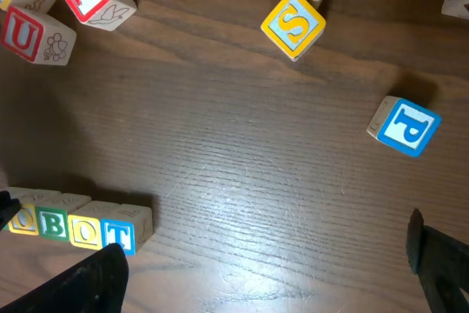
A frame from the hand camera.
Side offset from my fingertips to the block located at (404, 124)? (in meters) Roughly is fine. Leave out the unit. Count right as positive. 0.09
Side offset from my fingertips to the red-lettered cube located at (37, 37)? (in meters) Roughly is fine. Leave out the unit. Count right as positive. -0.16
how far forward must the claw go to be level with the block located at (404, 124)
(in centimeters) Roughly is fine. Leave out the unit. 10
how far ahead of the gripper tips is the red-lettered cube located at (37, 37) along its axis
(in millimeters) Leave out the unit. 139
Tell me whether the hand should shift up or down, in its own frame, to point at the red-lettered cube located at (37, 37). up
